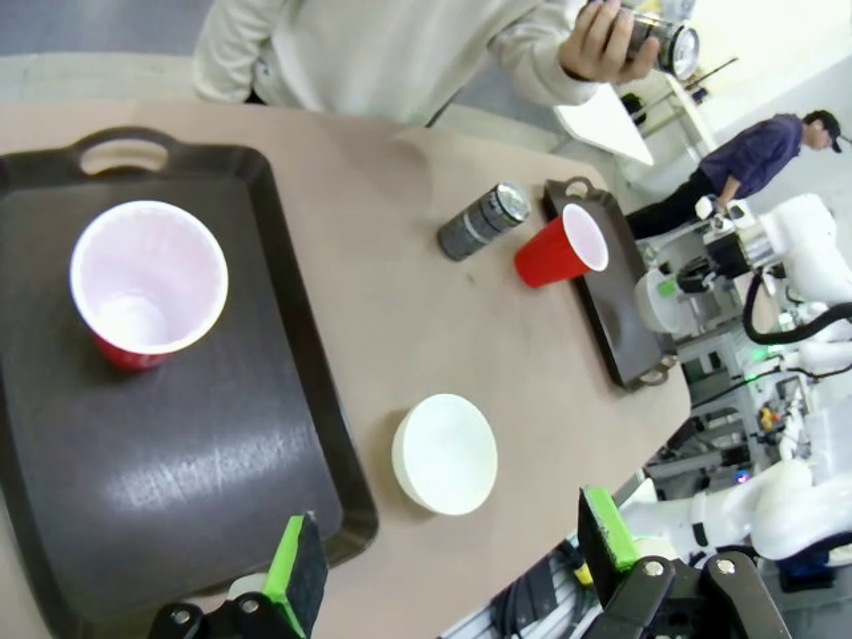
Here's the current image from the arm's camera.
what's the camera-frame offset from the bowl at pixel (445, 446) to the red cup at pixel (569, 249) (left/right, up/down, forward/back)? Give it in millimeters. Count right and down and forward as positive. 164, -209, 154
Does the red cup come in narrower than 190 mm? Yes
